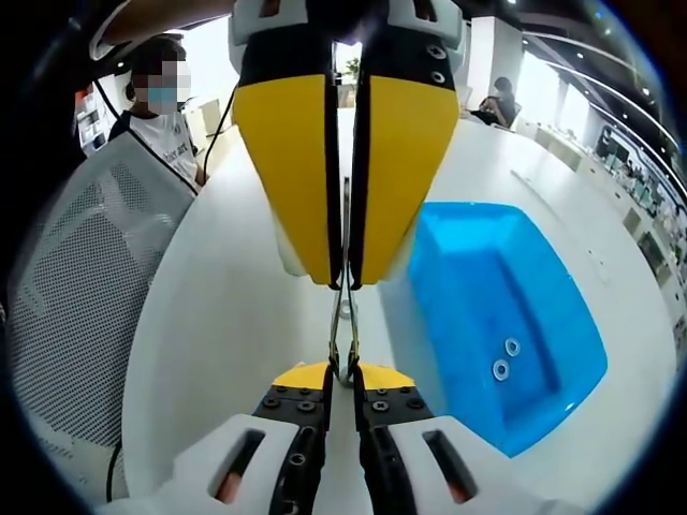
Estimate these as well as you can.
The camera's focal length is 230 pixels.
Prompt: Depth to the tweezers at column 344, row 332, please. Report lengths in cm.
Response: It's 14.8 centimeters away.

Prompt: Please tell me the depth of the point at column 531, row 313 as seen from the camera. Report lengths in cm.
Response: The camera is 14.3 centimeters from the point at column 531, row 313.

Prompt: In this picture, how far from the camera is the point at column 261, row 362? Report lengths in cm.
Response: It's about 13.2 centimeters away.

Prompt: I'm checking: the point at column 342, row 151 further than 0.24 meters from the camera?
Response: yes

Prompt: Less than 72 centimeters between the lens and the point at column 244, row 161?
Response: yes

